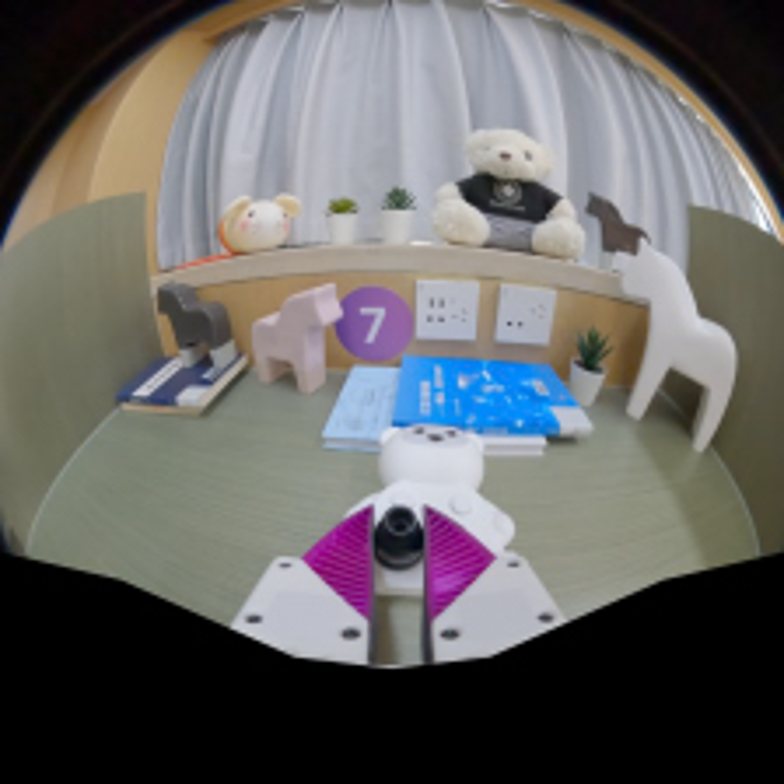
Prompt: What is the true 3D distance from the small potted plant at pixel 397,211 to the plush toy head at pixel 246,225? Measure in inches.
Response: 10.1

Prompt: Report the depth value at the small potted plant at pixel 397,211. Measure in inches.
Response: 17.0

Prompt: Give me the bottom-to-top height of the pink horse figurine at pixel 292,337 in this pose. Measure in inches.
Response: 5.4

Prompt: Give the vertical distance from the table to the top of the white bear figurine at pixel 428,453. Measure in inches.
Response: 2.5

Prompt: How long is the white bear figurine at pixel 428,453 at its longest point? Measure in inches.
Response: 3.2

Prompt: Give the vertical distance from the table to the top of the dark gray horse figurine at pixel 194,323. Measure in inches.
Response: 6.3

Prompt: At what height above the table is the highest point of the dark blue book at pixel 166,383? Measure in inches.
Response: 1.2

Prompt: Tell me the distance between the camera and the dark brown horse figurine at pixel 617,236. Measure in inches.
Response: 14.9

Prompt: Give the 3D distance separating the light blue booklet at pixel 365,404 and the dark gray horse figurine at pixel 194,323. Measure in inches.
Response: 11.8

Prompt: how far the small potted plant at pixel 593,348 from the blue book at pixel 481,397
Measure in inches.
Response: 7.6

